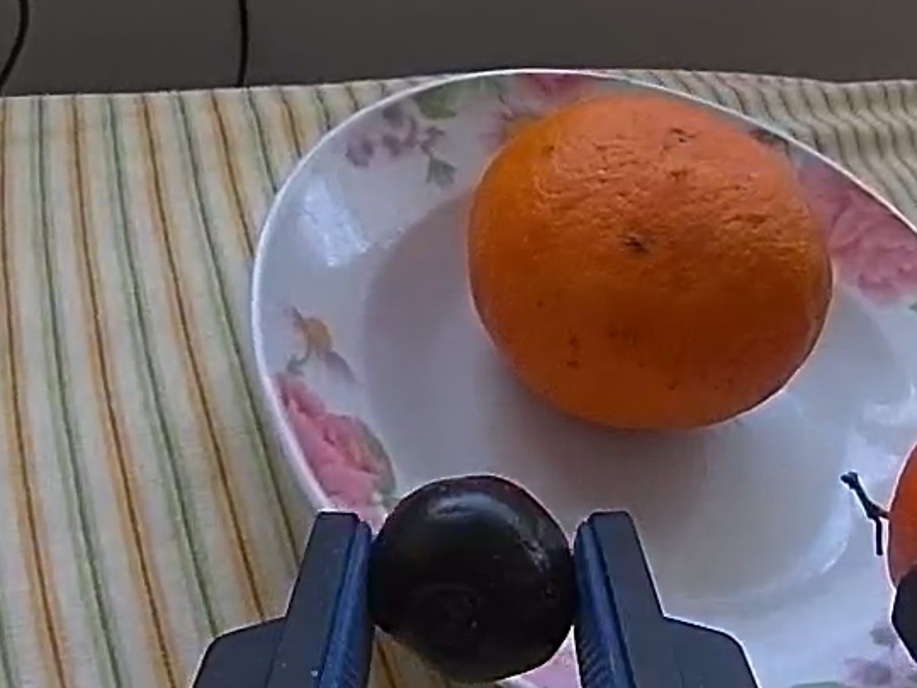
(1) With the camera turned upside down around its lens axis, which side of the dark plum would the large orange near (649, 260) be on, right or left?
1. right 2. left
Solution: 2
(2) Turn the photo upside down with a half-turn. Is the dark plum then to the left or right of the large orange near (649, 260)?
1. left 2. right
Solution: 2
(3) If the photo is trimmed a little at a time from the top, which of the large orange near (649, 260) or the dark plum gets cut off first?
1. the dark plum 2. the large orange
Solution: 2
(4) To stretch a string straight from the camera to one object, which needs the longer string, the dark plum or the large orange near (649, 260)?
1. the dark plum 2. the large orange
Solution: 2
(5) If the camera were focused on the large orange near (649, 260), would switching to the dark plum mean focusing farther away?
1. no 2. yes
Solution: 1
